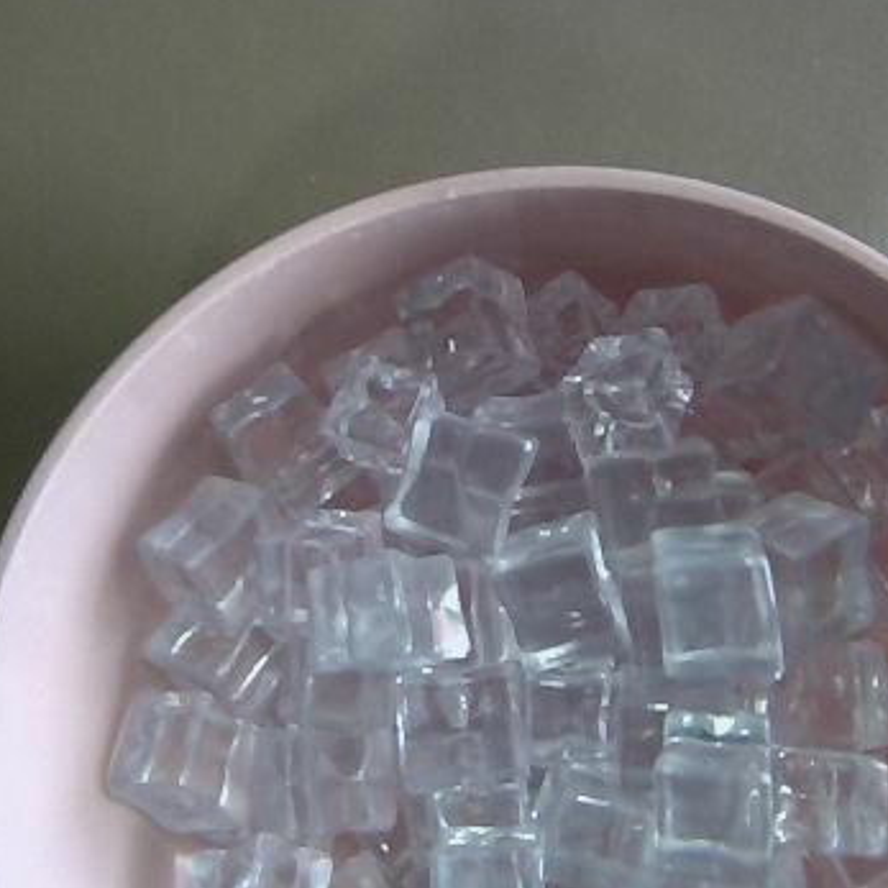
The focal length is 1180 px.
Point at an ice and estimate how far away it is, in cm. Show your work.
Location: (464, 310)
Opposite edges: (420, 352), (527, 308)
Size in pixels = sqrt((527 - 420)**2 + (352 - 308)**2) = 116 px
True size ~ 2.5 cm
Depth = focal length * true size / size in pixels = 1180 * 2.5 / 116 = 25.4 cm
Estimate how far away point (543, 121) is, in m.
0.291
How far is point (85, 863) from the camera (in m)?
0.228
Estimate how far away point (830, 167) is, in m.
0.294
